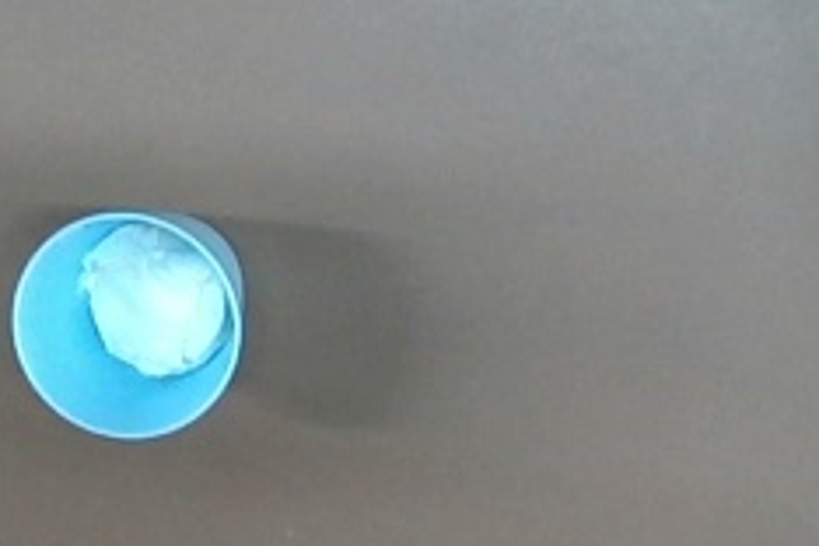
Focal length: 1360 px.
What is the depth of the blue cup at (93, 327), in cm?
48.5
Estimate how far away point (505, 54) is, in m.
0.501
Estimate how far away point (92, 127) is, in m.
0.515
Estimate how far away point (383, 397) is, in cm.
53.2
